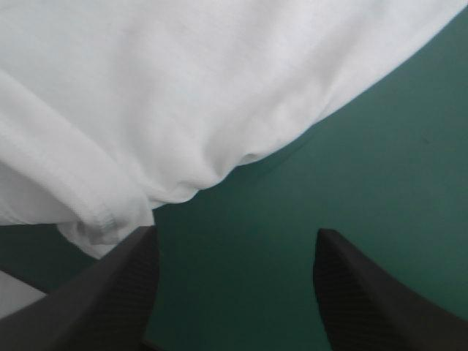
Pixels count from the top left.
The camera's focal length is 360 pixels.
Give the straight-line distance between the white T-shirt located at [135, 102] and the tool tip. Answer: 8.3 cm.
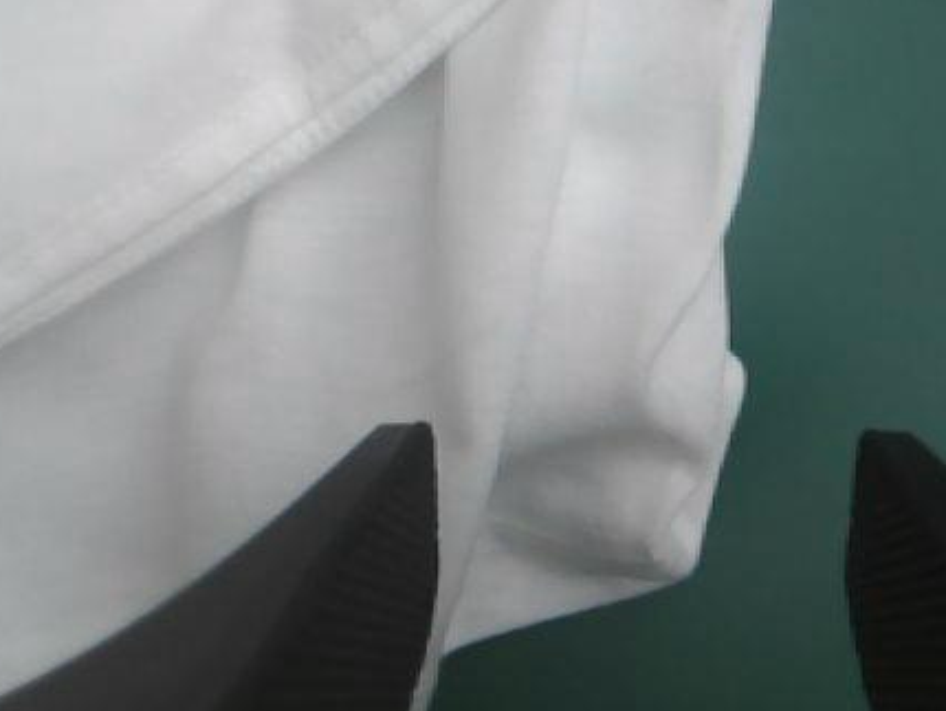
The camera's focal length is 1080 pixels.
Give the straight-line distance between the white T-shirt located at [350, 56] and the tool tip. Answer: 7.6 cm.
